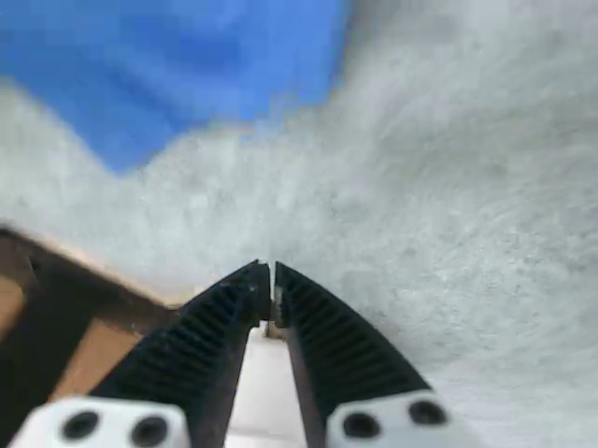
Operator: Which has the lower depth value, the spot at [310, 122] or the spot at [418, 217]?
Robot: The spot at [310, 122]
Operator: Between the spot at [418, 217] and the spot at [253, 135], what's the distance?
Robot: 7.9 cm
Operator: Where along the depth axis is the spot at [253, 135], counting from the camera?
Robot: 16.4 cm
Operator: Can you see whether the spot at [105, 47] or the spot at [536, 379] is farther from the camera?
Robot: The spot at [536, 379]
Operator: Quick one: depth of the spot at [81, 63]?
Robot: 15.0 cm
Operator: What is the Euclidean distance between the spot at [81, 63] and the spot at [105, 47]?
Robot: 1.2 cm
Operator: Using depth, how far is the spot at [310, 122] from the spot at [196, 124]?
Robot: 4.4 cm
